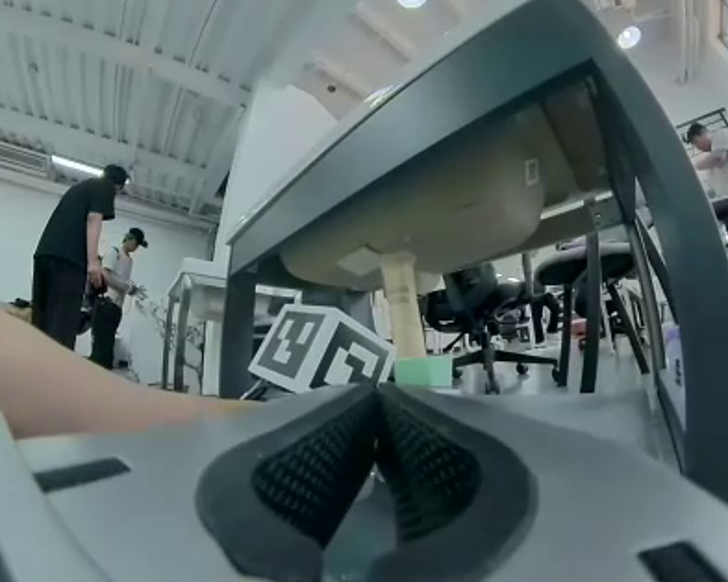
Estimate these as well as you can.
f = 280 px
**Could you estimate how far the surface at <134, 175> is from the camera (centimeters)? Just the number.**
332.8

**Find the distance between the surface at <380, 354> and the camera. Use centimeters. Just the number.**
22.4

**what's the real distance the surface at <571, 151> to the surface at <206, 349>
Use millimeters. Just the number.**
1835

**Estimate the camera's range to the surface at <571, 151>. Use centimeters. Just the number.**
27.0

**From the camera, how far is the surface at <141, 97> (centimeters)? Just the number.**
212.1

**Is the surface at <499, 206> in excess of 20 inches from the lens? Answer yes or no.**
No

